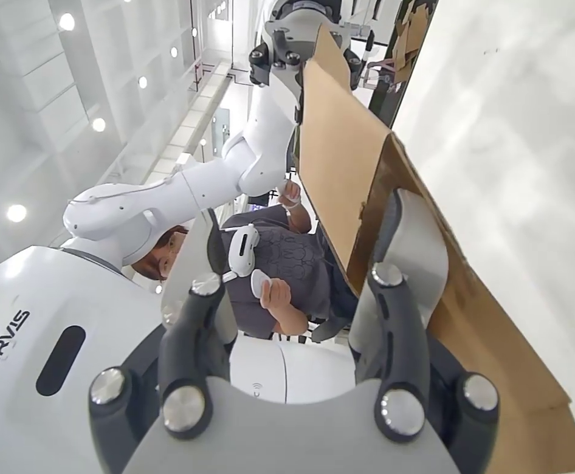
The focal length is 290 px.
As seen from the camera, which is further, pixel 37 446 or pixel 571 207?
pixel 37 446

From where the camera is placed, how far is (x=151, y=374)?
0.076 metres

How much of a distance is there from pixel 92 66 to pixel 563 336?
5.792 m

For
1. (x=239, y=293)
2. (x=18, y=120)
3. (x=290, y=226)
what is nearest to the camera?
(x=239, y=293)

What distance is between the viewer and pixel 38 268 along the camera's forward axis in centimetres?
36.2

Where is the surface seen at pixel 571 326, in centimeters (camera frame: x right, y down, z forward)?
(22.1, 7.1, 20.6)

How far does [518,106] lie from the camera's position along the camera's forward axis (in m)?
0.262

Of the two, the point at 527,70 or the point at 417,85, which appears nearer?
the point at 527,70

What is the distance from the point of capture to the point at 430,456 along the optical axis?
5.4cm

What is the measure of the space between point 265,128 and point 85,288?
0.302 meters

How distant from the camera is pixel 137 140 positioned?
547.5 centimetres

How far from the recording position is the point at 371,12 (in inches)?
52.30

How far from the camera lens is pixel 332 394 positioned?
418 millimetres

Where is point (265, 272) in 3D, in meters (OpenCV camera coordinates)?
(-0.074, 0.111, 0.945)

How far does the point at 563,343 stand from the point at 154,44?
6.844 meters

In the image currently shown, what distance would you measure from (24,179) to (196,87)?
13.289 ft

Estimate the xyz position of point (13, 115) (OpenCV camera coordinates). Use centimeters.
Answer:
(-361.5, -157.1, 362.7)

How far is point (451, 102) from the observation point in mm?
382

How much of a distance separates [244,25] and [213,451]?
7525mm

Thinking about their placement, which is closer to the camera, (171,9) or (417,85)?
(417,85)

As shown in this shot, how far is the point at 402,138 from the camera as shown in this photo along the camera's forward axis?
1.791 feet

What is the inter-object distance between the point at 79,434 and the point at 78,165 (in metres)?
5.262

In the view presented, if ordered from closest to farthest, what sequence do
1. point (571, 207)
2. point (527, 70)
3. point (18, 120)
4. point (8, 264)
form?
1. point (571, 207)
2. point (527, 70)
3. point (8, 264)
4. point (18, 120)
